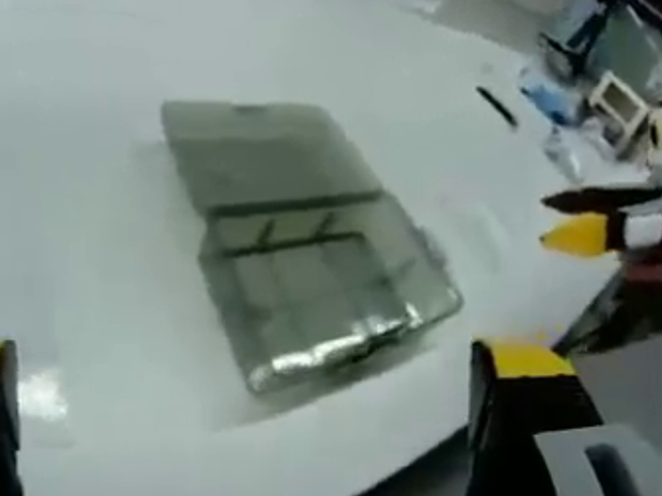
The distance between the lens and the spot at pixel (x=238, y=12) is 57.7 centimeters.
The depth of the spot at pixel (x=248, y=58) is 48.7 centimeters.
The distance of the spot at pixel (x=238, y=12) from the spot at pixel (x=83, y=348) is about 57.0 centimeters.
